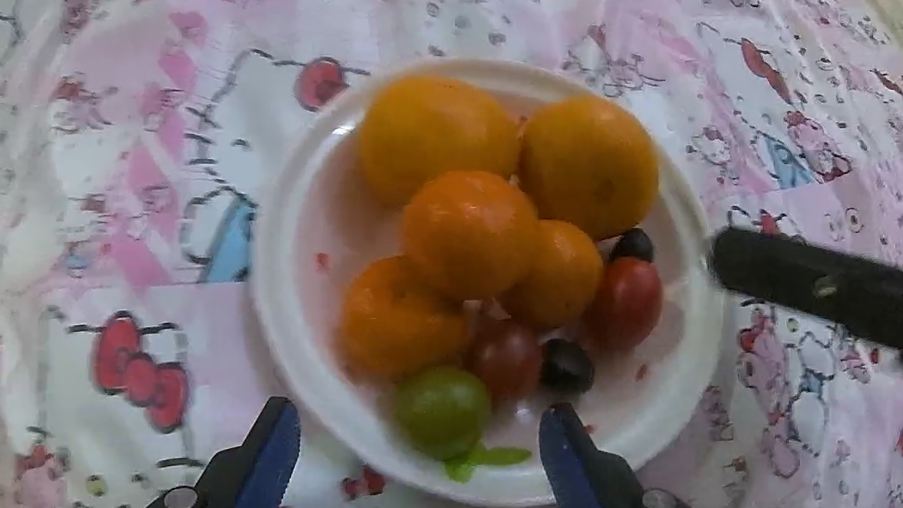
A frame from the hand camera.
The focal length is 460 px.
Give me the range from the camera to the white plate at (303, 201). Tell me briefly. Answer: The distance from the camera to the white plate at (303, 201) is 18.0cm.
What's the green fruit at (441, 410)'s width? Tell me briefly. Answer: For the green fruit at (441, 410), the width is 3.3cm.
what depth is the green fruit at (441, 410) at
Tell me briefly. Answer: The green fruit at (441, 410) lies at roughly 14.4cm from the camera.
